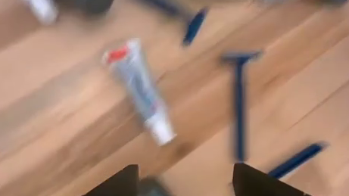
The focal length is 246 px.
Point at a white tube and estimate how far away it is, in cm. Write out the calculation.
Location: (138, 87)
Opposite edges: (120, 47), (161, 144)
Size in the image = sqrt((161 - 120)**2 + (144 - 47)**2) = 105 px
True size ~ 9.8 cm
Depth = focal length * true size / size in the image = 246 * 9.8 / 105 = 23.0 cm
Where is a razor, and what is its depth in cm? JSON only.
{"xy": [238, 102], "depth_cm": 25.5}
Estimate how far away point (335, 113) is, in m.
0.28
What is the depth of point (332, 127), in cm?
28.1
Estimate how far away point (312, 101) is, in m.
0.28
